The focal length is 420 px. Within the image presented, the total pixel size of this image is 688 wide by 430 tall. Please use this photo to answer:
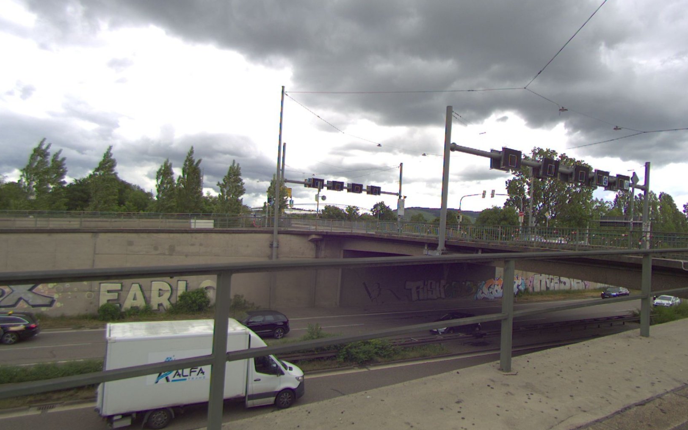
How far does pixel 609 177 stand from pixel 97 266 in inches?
1584

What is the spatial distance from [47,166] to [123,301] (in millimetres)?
16257

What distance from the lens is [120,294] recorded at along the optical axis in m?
29.7

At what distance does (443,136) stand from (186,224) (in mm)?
24806

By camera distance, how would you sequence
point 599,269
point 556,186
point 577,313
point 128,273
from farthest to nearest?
point 556,186 → point 577,313 → point 128,273 → point 599,269

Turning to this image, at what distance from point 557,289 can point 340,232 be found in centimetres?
3505

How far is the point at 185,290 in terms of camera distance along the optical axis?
3145 cm

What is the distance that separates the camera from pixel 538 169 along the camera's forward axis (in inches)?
1160

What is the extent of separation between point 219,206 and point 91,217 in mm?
12620

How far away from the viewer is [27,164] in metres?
35.6

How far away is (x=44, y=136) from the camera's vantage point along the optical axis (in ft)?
123

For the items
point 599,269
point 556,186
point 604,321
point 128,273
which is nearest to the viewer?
point 599,269

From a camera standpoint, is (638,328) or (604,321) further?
(604,321)

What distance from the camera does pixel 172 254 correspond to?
31486 mm

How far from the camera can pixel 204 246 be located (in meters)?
32.7

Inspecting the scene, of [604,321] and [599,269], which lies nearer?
[599,269]

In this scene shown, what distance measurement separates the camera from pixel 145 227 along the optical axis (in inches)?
1199

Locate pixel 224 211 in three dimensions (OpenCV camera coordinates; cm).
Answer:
(-1246, -29, 4362)

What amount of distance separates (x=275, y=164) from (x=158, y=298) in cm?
1348

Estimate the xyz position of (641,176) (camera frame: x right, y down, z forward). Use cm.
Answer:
(2726, -338, 3800)

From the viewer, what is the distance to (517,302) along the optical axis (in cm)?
4523

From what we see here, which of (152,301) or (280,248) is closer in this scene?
(152,301)

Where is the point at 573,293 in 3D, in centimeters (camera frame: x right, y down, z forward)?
(3017, 999, 5445)
